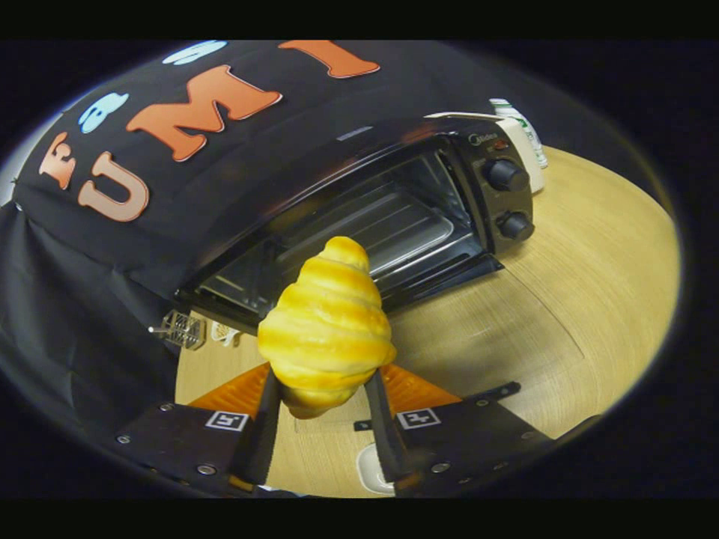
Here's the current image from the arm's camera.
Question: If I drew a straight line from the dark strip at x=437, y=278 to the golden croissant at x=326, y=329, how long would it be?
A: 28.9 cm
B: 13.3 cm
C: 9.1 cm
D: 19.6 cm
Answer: D: 19.6 cm

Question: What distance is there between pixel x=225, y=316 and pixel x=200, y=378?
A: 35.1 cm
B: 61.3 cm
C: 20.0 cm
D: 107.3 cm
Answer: A: 35.1 cm

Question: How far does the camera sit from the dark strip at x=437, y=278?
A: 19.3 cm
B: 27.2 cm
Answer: B: 27.2 cm

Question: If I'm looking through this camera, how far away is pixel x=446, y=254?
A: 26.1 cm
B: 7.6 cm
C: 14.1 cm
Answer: A: 26.1 cm

